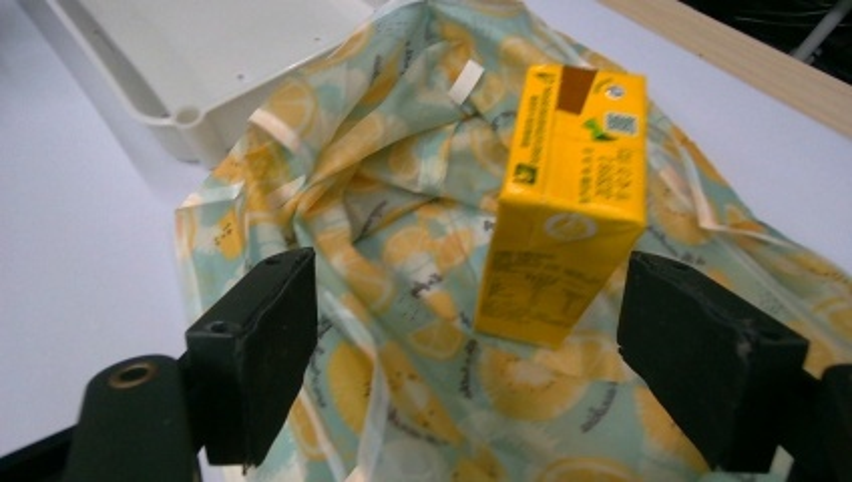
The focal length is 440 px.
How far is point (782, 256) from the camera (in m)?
0.199
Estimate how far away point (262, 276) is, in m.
0.082
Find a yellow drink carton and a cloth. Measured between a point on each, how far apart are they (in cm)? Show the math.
Yellow drink carton: pixel (569, 227), depth ≈ 12.7 cm
Cloth: pixel (336, 173), depth ≈ 21.1 cm
Offset across the image ≈ 9.0 cm
Depth offset = 21.1 − 12.7 = 8.4 cm
Distance = √(offset across the image² + depth offset²) = √(9.0² + 8.4²) = 12.3 cm
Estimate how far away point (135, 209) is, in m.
0.249
